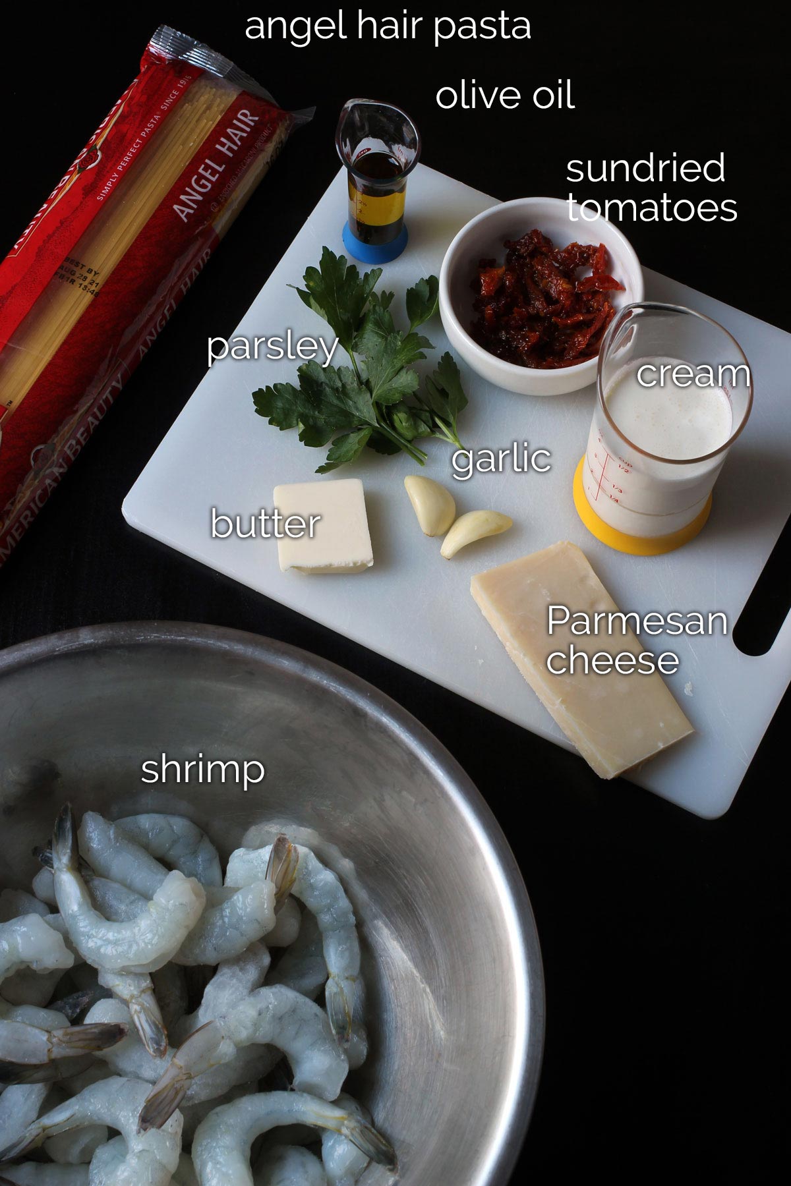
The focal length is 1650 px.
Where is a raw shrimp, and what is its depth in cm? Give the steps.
Position in the image: (247, 1031)
Edges: (149, 1095), (330, 1028)
Apparent size = sqrt((330 - 149)^2 + (1095 - 1028)^2) = 193 px
Actual size ≈ 6.7 cm
Distance = focal length * actual size / apparent size = 1650 * 6.7 / 193 = 57.3 cm
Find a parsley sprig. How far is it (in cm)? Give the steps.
Position in the image: (372, 373)
Edges: (343, 256), (376, 451)
Apparent size = sqrt((376 - 343)^2 + (451 - 256)^2) = 198 px
Actual size ≈ 8.5 cm
Distance = focal length * actual size / apparent size = 1650 * 8.5 / 198 = 70.8 cm
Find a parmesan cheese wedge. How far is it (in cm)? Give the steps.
Position in the image: (578, 696)
Edges: (509, 563), (649, 756)
Apparent size = sqrt((649 - 509)^2 + (756 - 563)^2) = 238 px
Actual size ≈ 9.9 cm
Distance = focal length * actual size / apparent size = 1650 * 9.9 / 238 = 68.6 cm
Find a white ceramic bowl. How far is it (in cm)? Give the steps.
Position in the image: (492, 248)
Edges: (471, 367), (575, 203)
Apparent size = sqrt((575 - 471)^2 + (367 - 203)^2) = 194 px
Actual size ≈ 8.4 cm
Distance = focal length * actual size / apparent size = 1650 * 8.4 / 194 = 71.4 cm
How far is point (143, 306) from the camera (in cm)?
73.2
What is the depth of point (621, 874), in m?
0.686
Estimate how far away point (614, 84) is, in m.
0.778
